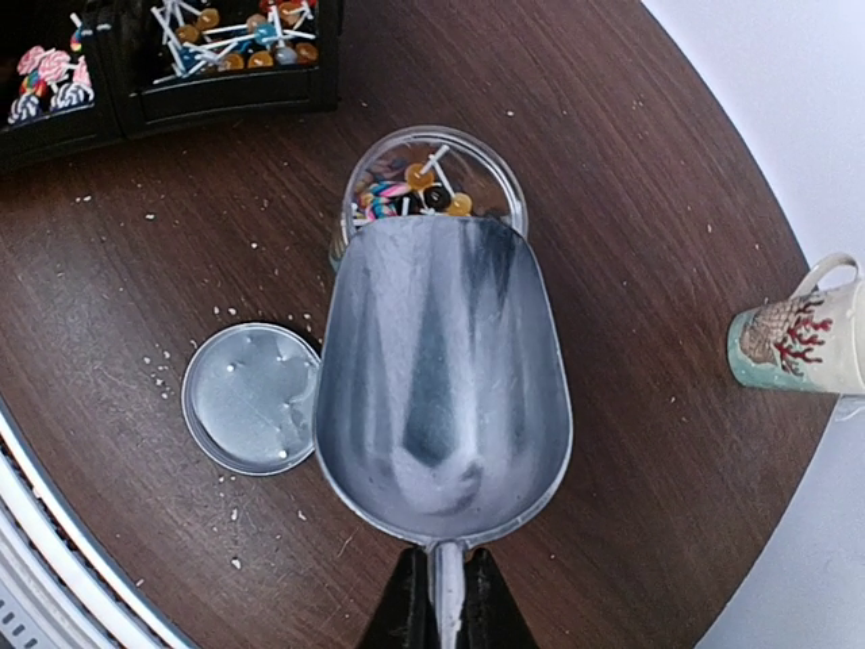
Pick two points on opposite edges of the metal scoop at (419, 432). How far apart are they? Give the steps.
Real size ≈ 5.9 cm
Opposite edges: (315, 432), (571, 432)
Apparent size = 571 - 315 = 256 px
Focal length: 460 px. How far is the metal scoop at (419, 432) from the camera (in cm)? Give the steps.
Distance = focal length × real size / apparent size = 460 × 5.9 / 256 = 10.6 cm
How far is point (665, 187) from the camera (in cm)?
37.3
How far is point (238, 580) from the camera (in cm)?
23.2
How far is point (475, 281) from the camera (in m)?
0.121
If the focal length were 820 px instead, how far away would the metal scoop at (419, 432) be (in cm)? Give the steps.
Distance = focal length × real size / apparent size = 820 × 5.9 / 256 = 18.9 cm
